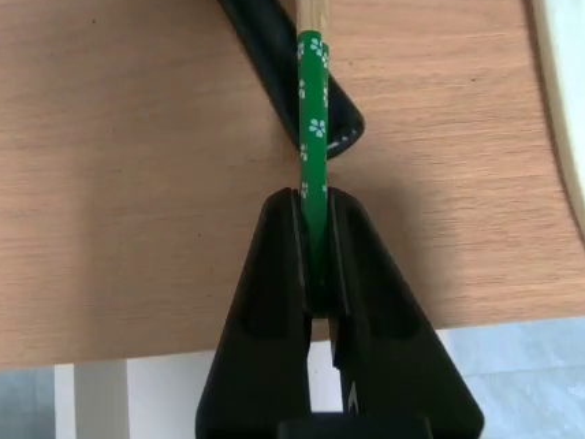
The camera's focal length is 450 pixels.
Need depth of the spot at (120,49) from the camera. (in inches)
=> 5.8 in
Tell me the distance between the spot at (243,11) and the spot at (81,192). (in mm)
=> 78 mm
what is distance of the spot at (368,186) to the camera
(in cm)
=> 14.7 cm
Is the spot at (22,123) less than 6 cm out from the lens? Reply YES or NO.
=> NO
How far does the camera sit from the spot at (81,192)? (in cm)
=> 14.5 cm
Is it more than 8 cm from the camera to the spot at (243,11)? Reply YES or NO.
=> YES
